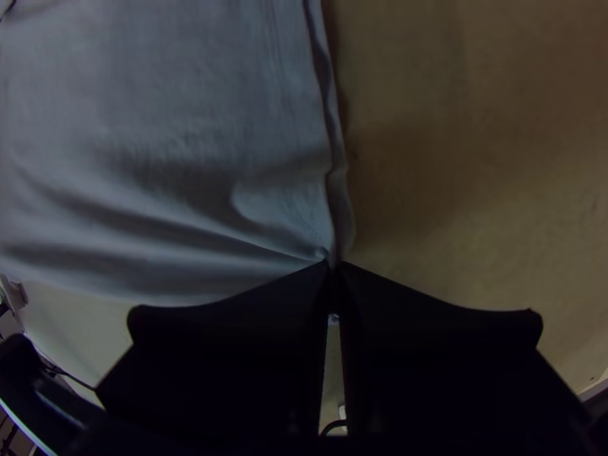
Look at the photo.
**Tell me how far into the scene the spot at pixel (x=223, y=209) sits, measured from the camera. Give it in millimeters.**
The camera is 120 millimeters from the spot at pixel (x=223, y=209).

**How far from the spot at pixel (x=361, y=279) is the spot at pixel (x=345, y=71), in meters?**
I get 0.080 meters.

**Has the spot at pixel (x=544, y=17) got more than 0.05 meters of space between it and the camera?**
yes

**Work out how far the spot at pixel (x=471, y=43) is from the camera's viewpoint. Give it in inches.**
Maybe 3.5 inches.

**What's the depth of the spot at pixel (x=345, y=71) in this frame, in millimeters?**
102 millimeters, roughly.

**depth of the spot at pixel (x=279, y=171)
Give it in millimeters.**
110 millimeters or so.

